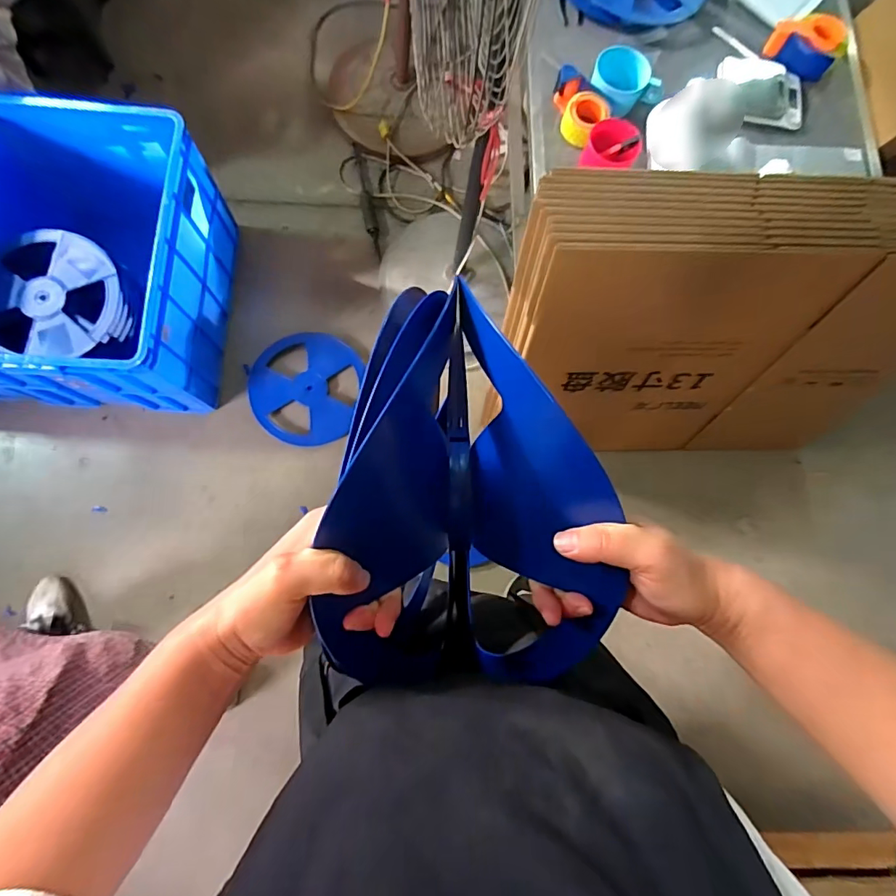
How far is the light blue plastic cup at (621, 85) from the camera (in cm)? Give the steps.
Edges: (618, 45), (652, 104)
True span ≈ 14.5 cm
Span in the image = √((652 − 618)² + (104 − 45)²) = 68 px
Focal length ≈ 500 px
Distance from the camera = focal length × true span ÷ span in the image = 500 × 14.5 ÷ 68 = 106.6 cm
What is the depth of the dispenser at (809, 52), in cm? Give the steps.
Edges: (778, 22), (838, 57)
True span ≈ 15.6 cm
Span in the image = √((838 − 778)² + (57 − 22)²) = 69 px
Distance from the camera = focal length × true span ÷ span in the image = 500 × 15.6 ÷ 69 = 113.0 cm
